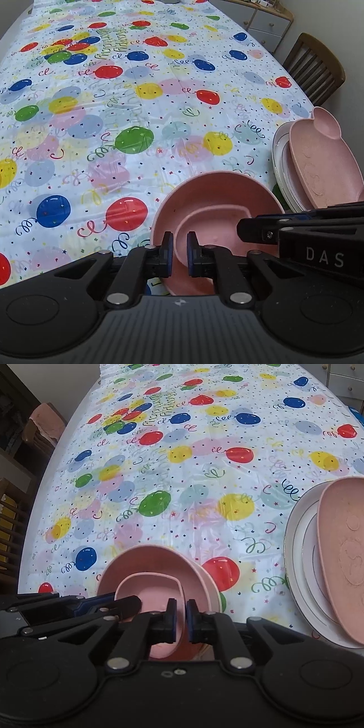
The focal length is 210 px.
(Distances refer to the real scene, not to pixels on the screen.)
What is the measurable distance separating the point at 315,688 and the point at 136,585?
0.469 ft

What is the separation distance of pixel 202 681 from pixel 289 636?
0.148ft

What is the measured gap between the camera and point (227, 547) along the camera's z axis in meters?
0.25

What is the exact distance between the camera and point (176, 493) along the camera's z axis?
295mm

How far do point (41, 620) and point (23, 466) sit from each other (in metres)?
2.38

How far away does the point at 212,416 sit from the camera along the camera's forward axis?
344 mm

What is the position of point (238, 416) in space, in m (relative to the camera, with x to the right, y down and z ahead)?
(0.105, -0.243, 0.326)

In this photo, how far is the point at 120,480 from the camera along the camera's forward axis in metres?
0.34

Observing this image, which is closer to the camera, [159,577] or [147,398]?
[159,577]

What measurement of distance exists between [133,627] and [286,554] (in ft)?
0.57

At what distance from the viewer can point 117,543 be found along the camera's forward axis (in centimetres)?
29.4

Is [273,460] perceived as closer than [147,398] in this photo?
Yes

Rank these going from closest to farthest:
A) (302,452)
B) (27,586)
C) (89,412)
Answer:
1. (302,452)
2. (27,586)
3. (89,412)

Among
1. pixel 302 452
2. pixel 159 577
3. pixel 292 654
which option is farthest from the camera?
pixel 302 452

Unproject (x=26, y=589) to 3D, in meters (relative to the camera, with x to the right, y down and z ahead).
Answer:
(-0.311, 0.083, 0.325)

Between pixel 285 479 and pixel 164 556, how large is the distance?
0.21 m

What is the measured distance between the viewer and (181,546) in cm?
26.4

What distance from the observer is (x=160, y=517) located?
0.29 metres

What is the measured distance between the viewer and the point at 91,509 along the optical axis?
0.34m

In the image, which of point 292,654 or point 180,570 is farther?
point 180,570

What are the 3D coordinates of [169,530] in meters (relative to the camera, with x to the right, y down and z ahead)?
(-0.017, -0.021, 0.277)

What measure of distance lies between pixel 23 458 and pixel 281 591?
10.292ft

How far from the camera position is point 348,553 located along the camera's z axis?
182 millimetres
